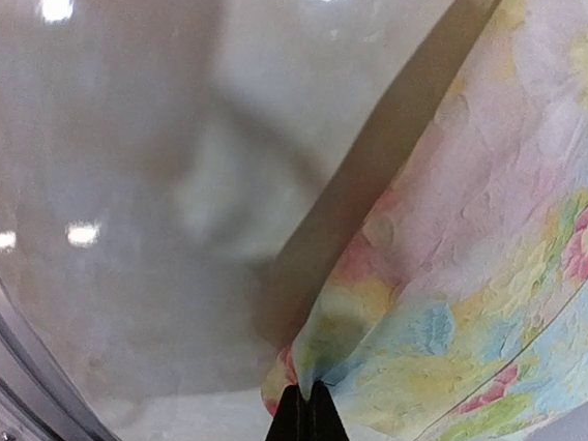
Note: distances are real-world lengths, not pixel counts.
measured distance point x=84, y=211 to point x=392, y=118: 8.1 cm
farther item, point x=84, y=211 vs point x=518, y=266: Point x=518, y=266
d(point x=518, y=266, point x=569, y=439): 58.2 cm
sensor-to-point x=496, y=113 distance: 7.9 cm
point x=392, y=118 camera depth: 8.2 cm
point x=497, y=25 z distance from camera: 6.8 cm
proximity winner point x=569, y=439 vs point x=414, y=143: Point x=414, y=143
est. distance point x=497, y=25 to point x=496, y=113: 2.3 cm
